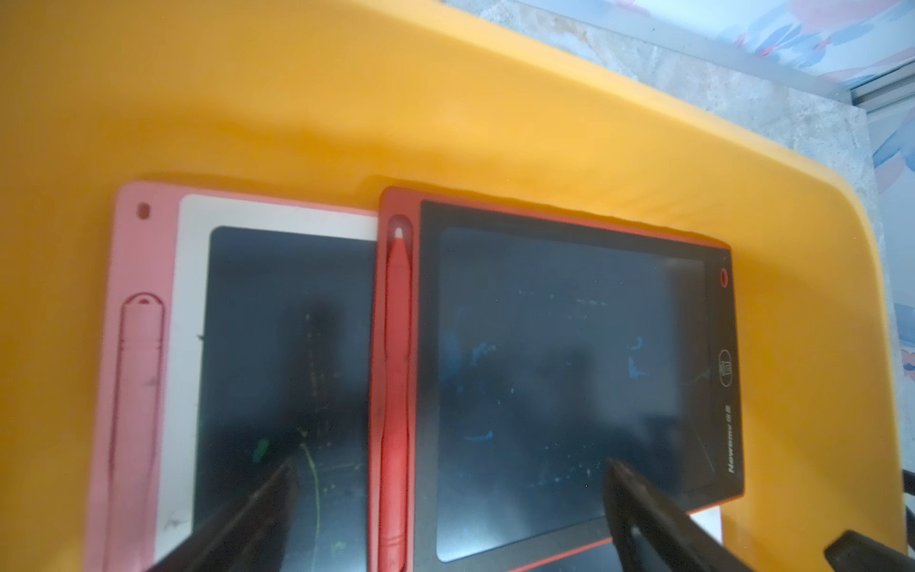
Would a move to the left bring the gripper in line with the red stylus at (392, 531)? yes
The red tablet at (554, 330): offset from the fingertips, in the hand frame? right by 5 centimetres / up by 1 centimetre / forward by 6 centimetres
For the red stylus at (392, 531), give the up-or-down offset from the gripper's boresight in the wrist image. down by 3 centimetres
